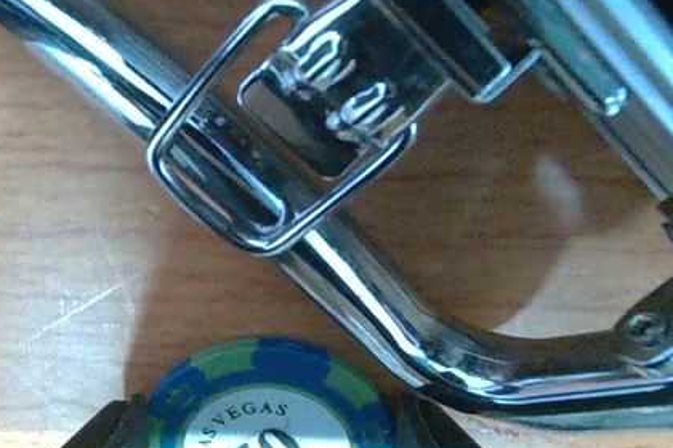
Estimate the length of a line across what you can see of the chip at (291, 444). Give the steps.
Real size ≈ 2.9 cm
Edges: (151, 444), (391, 444)
Apparent size = 391 - 151 = 240 px
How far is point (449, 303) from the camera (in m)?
0.088
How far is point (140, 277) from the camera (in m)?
0.089
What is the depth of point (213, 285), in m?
0.089
